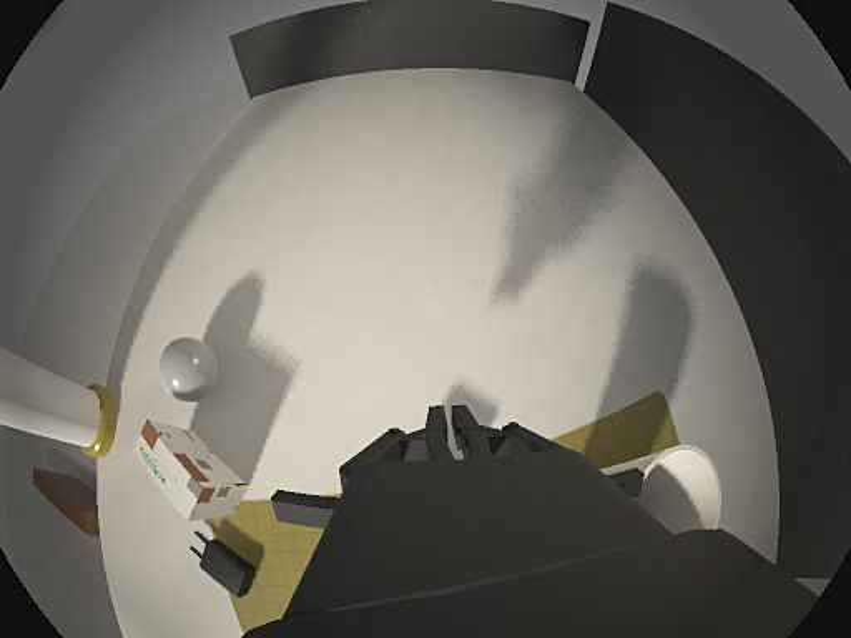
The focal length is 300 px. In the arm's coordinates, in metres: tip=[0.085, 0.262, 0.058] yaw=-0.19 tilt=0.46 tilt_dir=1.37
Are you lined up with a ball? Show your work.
Ball: pixel (188, 369)
Where the gripper would land: (442, 426)
Error right in the picture ≈ -0.196 m
Error up in the picture ≈ 0.028 m
Picture right, in the arm's axes = (cos(yaw), sin(yaw)) = (cos(-0.19), sin(-0.19)) = (0.982, -0.189)
Picture up, in the arm's axes = (-sin(yaw), cos(yaw)) = (0.189, 0.982)
Move = error right * picture right + error up * picture up = -0.196 * (0.982, -0.189) + 0.028 * (0.189, 0.982) = (-0.187, 0.065) m
Target = tip + move = (0.085, 0.262) + (-0.187, 0.065) = (-0.102, 0.327) m
Distance to move = sqrt((-0.187)^2 + 0.065^2) = 0.198 m
Lined up (within 0.02 m)? 0.198 >= 0.02, so no
